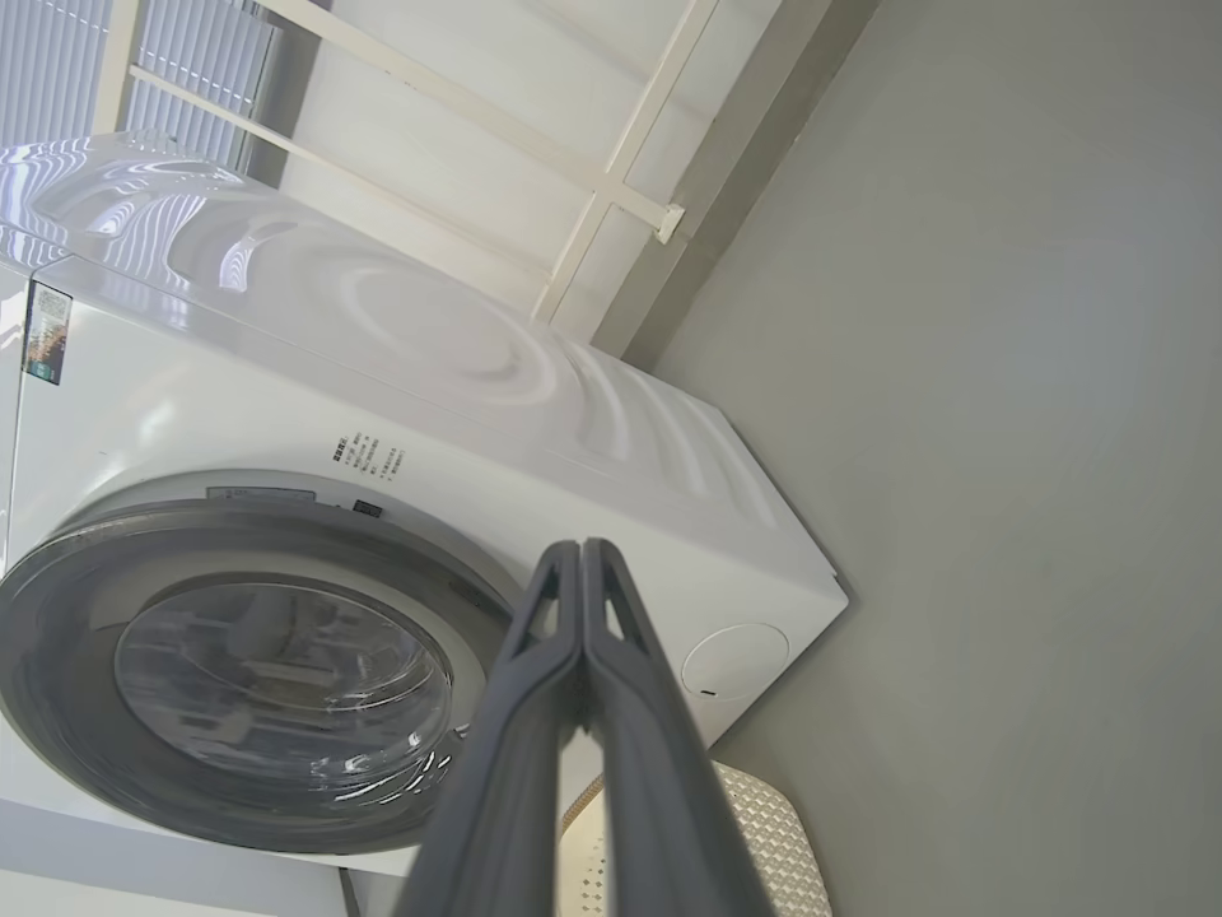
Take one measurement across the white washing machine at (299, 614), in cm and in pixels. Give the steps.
Physical size ~ 60.6 cm
Edge pixels: (257, 847), (368, 240)
Apparent size = sqrt((368 - 257)**2 + (847 - 240)**2) = 617 px
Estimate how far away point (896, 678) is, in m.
0.508
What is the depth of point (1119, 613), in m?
0.381
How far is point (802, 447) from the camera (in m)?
0.725
